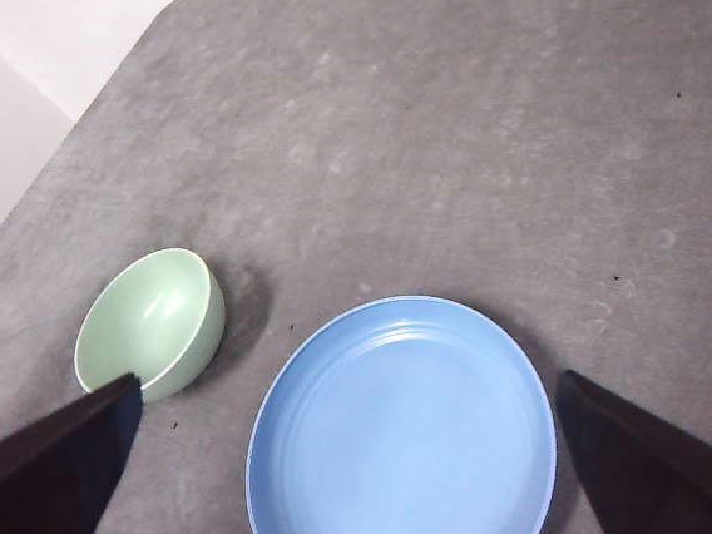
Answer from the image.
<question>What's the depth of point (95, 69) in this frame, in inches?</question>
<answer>42.3</answer>
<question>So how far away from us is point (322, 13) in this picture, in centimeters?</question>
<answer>69.7</answer>
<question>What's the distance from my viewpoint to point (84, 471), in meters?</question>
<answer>0.101</answer>
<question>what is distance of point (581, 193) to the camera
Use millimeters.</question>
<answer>405</answer>
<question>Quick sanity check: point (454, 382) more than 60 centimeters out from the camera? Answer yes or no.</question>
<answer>no</answer>
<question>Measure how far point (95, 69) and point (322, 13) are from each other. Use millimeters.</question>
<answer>597</answer>
